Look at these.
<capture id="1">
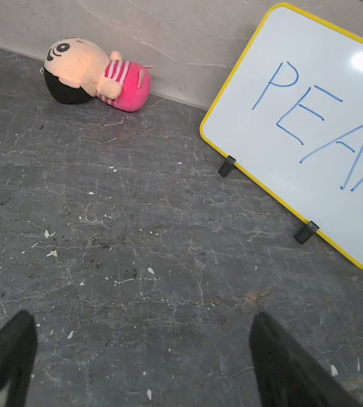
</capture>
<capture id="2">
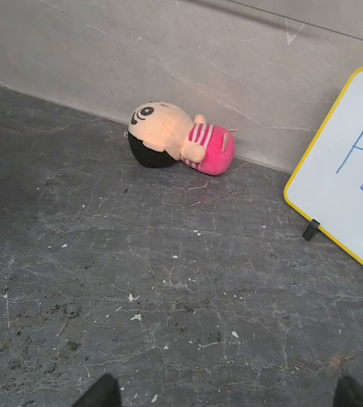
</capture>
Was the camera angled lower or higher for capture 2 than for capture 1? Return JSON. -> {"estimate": "higher"}
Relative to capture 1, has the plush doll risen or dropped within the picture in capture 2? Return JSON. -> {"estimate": "dropped"}
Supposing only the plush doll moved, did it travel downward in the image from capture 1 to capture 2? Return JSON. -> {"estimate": "yes"}
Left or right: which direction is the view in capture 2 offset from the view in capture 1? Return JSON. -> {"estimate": "left"}
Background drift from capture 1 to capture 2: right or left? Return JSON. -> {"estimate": "right"}
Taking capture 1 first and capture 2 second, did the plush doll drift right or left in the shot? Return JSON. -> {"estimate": "right"}
